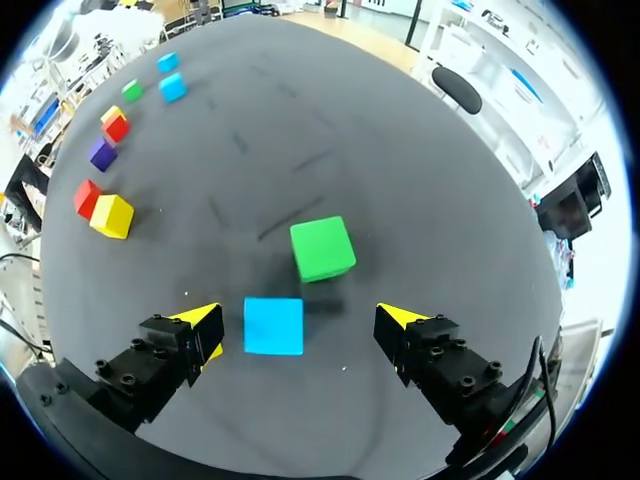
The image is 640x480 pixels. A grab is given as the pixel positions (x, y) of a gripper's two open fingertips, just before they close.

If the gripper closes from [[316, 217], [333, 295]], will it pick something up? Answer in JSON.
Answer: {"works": true}

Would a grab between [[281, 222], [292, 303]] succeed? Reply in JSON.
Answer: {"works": false, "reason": "blocked"}

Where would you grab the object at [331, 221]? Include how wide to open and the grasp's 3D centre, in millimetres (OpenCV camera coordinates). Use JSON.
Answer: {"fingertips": [[277, 264], [358, 247]], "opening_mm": 53, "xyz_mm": [8, 14, 133]}

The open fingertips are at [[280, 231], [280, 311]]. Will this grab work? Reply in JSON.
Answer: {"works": false, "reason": "finger_hits_object"}

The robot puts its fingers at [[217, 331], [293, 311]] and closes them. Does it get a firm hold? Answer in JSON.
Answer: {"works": false, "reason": "finger_hits_object"}

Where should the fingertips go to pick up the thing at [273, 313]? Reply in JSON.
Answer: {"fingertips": [[235, 320], [320, 323]]}

